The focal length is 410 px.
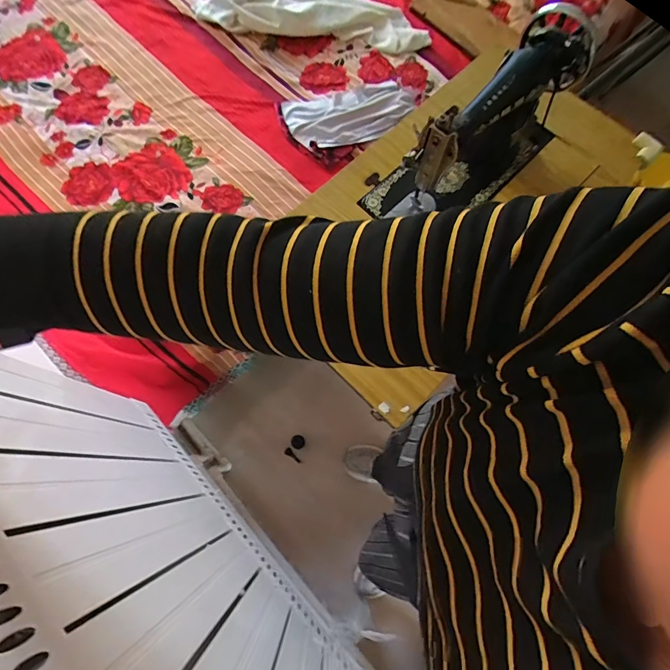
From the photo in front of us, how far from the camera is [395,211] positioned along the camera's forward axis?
0.80 m

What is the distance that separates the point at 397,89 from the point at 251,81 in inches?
17.63

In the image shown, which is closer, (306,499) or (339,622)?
(339,622)

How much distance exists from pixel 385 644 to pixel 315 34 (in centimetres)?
183.8

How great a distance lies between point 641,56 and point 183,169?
4.776 feet

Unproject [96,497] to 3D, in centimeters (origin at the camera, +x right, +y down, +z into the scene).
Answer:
(-24.9, 16.9, 42.8)

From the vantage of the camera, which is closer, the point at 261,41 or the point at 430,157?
the point at 430,157

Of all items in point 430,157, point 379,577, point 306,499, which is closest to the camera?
point 430,157

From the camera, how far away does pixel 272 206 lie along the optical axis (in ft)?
3.60

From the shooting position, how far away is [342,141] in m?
1.19

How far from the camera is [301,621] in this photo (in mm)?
698

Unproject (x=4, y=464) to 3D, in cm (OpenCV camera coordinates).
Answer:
(-27.5, 10.8, 34.1)

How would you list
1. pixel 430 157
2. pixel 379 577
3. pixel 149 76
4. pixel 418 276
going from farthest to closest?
pixel 149 76 → pixel 379 577 → pixel 430 157 → pixel 418 276

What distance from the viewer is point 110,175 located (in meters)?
1.11

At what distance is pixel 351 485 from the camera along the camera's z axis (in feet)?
5.41

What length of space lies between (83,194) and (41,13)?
70.2cm

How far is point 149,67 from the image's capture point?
1.23m

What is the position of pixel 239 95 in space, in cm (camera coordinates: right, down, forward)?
(-28.3, -70.9, 120.8)

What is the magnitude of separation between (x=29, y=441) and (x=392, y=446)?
0.75 m

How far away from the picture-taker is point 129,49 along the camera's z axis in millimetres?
1253

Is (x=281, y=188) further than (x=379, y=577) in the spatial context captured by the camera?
Yes

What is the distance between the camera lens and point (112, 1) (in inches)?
49.58

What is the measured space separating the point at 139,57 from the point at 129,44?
0.06 m
